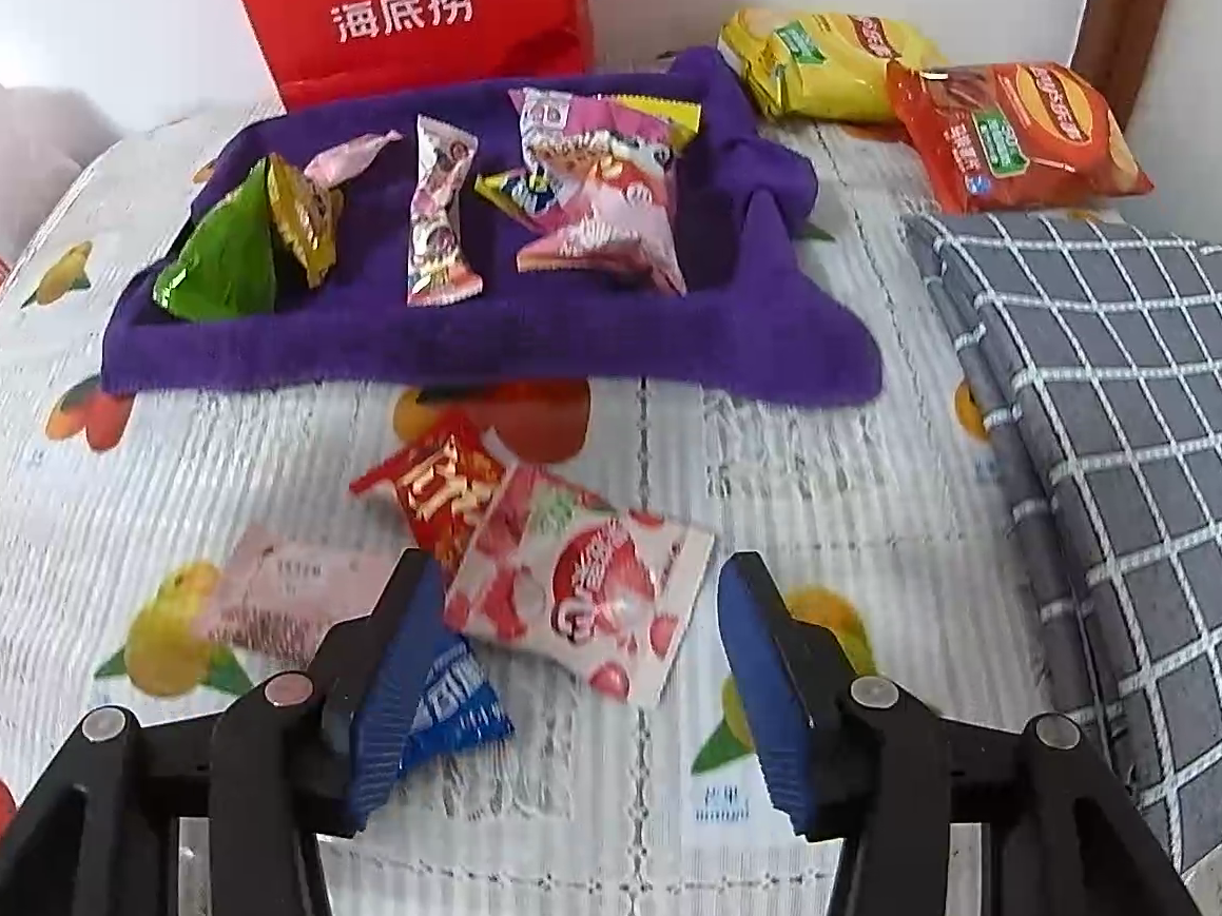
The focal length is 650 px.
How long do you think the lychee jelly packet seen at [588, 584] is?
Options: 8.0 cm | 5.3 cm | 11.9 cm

8.0 cm

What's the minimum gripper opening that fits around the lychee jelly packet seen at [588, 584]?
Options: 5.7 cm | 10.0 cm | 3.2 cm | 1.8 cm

5.7 cm

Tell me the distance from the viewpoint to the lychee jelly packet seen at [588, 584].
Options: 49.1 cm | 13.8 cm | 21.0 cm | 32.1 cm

21.0 cm

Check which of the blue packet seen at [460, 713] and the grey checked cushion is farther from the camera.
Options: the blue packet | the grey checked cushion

the grey checked cushion

